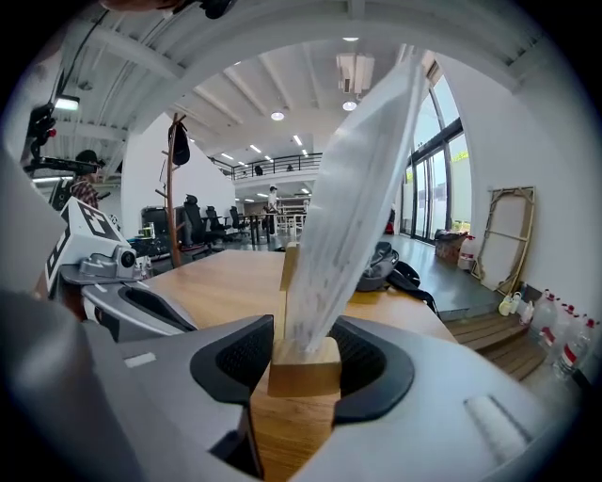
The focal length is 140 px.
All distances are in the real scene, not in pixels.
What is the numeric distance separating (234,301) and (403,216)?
548.8cm

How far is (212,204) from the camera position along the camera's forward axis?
3.763m

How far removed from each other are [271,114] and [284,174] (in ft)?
7.776

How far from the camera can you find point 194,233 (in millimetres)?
2022

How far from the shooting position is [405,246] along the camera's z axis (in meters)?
2.879

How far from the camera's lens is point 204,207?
3472mm

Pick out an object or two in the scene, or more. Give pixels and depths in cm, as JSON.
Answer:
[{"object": "small wooden block", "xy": [304, 372], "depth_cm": 7.1}]

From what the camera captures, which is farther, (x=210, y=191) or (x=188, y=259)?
(x=210, y=191)

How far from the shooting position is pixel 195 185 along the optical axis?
315.5cm

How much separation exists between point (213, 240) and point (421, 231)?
4927 millimetres

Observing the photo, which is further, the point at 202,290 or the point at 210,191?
the point at 210,191

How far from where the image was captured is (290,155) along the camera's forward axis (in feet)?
17.309

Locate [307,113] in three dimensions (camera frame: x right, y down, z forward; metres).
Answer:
(0.256, -4.728, 4.046)

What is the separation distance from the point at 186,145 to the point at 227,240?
342.9 cm

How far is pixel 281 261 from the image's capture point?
0.651m

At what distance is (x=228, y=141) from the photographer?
183.18 inches

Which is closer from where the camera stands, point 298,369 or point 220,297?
point 298,369

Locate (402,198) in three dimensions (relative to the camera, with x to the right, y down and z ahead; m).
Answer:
(3.517, -1.616, 4.173)
